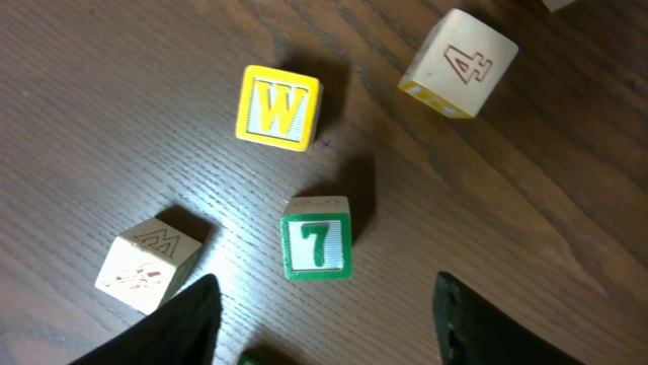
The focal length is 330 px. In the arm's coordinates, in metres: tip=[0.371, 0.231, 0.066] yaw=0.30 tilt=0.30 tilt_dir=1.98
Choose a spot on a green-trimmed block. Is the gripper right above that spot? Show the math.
Green-trimmed block: pixel (316, 219)
Going straight down, the gripper lands at: (324, 253)
Offset right in the picture ≈ -0.003 m
Offset up in the picture ≈ 0.014 m
Picture right, in the arm's axes = (cos(yaw), sin(yaw)) = (cos(0.30), sin(0.30)) = (0.955, 0.296)
Picture up, in the arm's axes = (-sin(yaw), cos(yaw)) = (-0.296, 0.955)
Move = offset right * picture right + offset up * picture up = -0.003 * (0.955, 0.296) + 0.014 * (-0.296, 0.955) = (-0.007, 0.012) m
Goal = tip + move = (0.371, 0.231) + (-0.007, 0.012) = (0.364, 0.243) m
Length of the move = sqrt((-0.007)^2 + 0.012^2) = 0.014 m
Lined up (within 0.02 m)? 0.014 < 0.02, so yes
